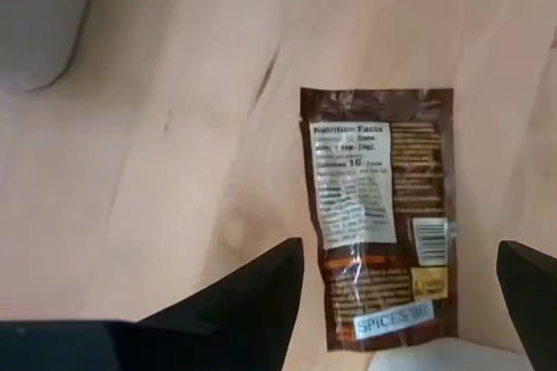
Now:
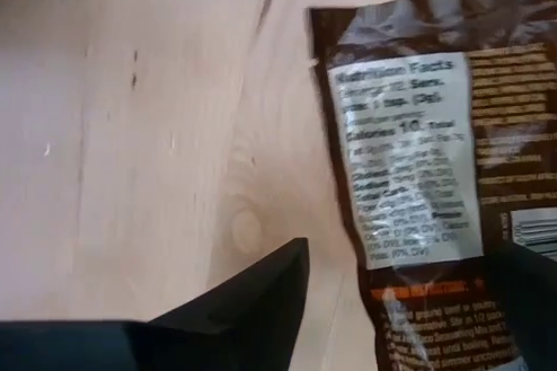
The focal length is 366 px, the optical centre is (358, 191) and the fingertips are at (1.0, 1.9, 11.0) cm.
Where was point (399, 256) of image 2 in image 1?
[344, 240]
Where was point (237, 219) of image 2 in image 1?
[230, 223]
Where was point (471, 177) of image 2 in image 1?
[390, 195]
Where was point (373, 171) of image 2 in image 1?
[331, 187]
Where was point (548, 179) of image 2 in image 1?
[435, 200]
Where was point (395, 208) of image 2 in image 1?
[343, 209]
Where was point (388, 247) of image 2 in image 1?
[338, 234]
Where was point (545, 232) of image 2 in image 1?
[433, 232]
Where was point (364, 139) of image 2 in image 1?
[327, 167]
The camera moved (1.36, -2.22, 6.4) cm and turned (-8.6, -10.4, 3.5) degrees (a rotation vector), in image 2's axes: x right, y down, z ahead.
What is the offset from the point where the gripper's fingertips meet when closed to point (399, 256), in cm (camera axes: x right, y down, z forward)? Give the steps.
Match in image 1: (344, 240)
Lens distortion: small
Corrected for the turn = (344, 240) rotated by (8.6, 10.4, -3.5) degrees = (412, 184)
Disparity in y = 184 − 256 = -72 px
Pixels from centre = 184 − 191 = -7 px
Depth = (focal length × move down − pixels from centre × move ahead) / disparity = (366 × (-2.22) − (-7) × 6.4) / (-72) = (-812.52 − (-44.8)) / (-72) = -767.72 / (-72) = 10.7 cm
Right of the camera = (x − centre x) × depth / focal length = (399 − 358) × 10.7 / 366 = 1.2 cm
Down from the camera = (y − centre y) × depth / focal length = (256 − 191) × 10.7 / 366 = 1.9 cm
Offset = (right, down, depth) − fingertips = (1.2, 1.9, 10.7) − (1.0, 1.9, 11.0) = (0.2, 0.0, -0.3) cm
Between the fingers? yes
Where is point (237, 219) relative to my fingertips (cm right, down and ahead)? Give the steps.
Match in image 1: (230, 223)
Lens distortion: small
Corrected for the turn = (230, 223) rotated by (8.6, 10.4, -3.5) degrees = (302, 173)
Disparity in x = 302 − 237 = 65 px
Pixels from centre = 302 − 358 = -56 px
Depth = (focal length × move right − pixels from centre × move ahead) / disparity = (366 × 1.36 − (-56) × 6.4) / 65 = (497.76 − (-358.4)) / 65 = 856.16 / 65 = 13.2 cm
Right of the camera = (x − centre x) × depth / focal length = (237 − 358) × 13.2 / 366 = -4.4 cm
Down from the camera = (y − centre y) × depth / focal length = (219 − 191) × 13.2 / 366 = 1.0 cm
Offset = (right, down, depth) − fingertips = (-4.4, 1.0, 13.2) − (1.0, 1.9, 11.0) = (-5.4, -0.9, 2.2) cm
Between the fingers? no
